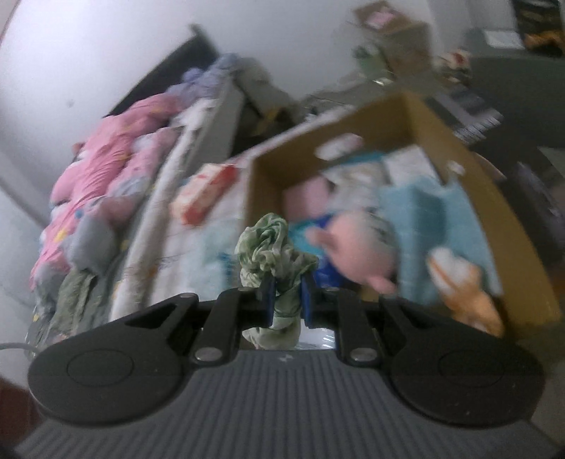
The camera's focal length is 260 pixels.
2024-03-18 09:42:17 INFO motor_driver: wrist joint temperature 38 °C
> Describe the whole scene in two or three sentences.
A black two-fingered gripper holds a crumpled, pale green patterned cloth in a cluttered bedroom. Beyond it is an open cardboard box containing soft toys and folded fabric. A bed with rumpled pink bedding is on the left, and more boxes and household items are in the blurry background.
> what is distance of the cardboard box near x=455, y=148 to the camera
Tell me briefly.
Around 252 mm.
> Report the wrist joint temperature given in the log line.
The wrist joint temperature is 38 °C.
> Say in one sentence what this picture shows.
The picture shows a gripper holding a crumpled patterned cloth in front of an open cardboard box of soft toys and fabric, with a bed off to the left.
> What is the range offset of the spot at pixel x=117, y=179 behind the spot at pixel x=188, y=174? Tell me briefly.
The spot at pixel x=117, y=179 sits 231 mm further back.
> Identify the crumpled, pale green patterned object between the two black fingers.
It is a piece of patterned cloth.
